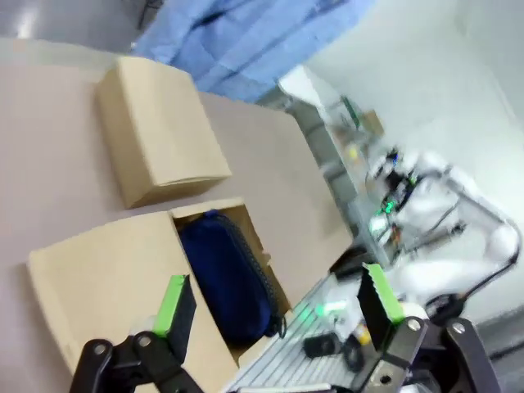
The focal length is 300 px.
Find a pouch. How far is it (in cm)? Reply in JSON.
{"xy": [225, 274], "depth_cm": 44.0}
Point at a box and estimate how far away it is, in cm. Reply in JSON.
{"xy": [107, 279], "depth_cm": 29.3}
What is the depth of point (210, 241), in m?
0.445
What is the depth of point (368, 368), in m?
1.012
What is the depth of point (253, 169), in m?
0.783
